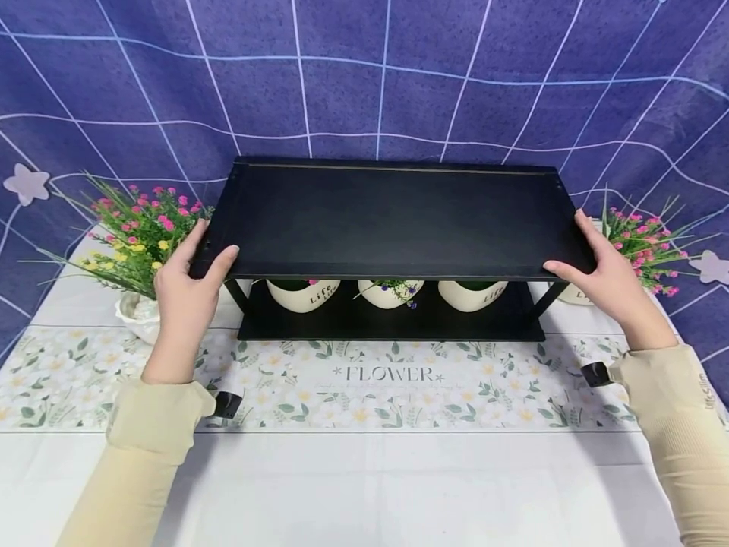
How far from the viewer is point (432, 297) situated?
0.599m

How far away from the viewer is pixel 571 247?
1.369 ft

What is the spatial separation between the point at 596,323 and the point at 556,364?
0.390 ft

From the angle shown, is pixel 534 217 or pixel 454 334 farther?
pixel 454 334

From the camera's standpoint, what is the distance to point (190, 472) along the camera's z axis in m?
0.445

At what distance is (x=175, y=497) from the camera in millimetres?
430

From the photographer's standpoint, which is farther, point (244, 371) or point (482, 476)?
point (244, 371)

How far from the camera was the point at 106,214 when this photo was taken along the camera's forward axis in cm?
50.5

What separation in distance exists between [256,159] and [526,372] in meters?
0.520

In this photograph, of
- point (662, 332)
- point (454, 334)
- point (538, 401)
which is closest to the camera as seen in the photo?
point (662, 332)

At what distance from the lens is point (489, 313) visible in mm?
570

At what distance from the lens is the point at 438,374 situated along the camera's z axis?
0.511 m

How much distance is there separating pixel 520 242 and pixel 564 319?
234 mm

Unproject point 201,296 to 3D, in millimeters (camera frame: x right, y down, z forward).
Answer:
(-159, 25, 372)

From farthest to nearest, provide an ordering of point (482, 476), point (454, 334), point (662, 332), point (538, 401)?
point (454, 334) > point (538, 401) > point (482, 476) > point (662, 332)

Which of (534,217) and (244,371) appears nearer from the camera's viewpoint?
(534,217)

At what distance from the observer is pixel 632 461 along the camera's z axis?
430 mm

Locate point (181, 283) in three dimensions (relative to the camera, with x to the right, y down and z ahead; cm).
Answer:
(-17.7, 1.1, 37.0)

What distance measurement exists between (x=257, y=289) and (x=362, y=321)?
0.576 feet

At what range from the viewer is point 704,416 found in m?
0.299

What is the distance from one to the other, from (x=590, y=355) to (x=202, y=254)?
0.558 m

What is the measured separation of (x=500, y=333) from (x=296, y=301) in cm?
31.6

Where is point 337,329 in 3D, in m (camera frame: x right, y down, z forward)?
(-0.043, 0.102, 0.598)
